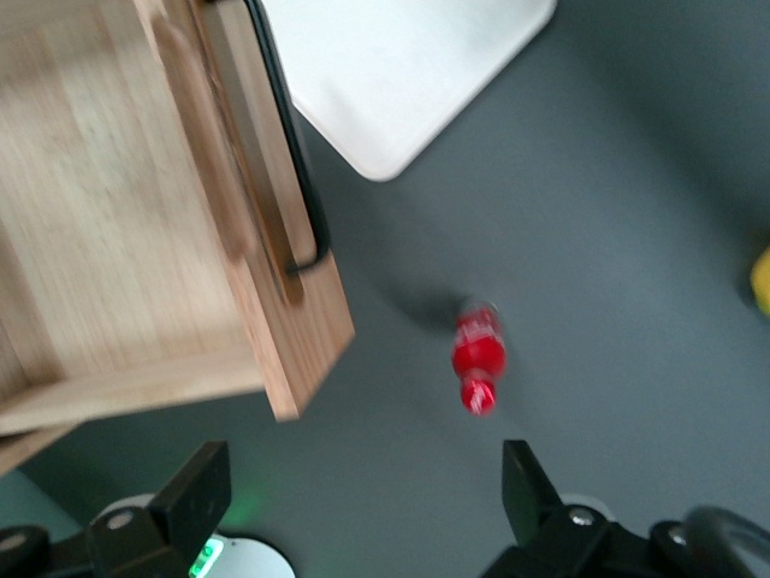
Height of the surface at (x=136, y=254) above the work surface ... 22 cm
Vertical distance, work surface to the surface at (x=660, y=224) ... 0 cm
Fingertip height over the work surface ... 40 cm
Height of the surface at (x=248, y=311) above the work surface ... 31 cm
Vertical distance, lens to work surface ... 53 cm
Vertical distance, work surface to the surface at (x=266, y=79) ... 26 cm
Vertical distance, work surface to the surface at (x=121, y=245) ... 22 cm
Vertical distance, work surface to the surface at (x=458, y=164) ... 0 cm
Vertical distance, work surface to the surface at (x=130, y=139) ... 21 cm
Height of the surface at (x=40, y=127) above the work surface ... 21 cm
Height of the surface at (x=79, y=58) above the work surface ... 21 cm
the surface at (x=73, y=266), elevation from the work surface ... 22 cm
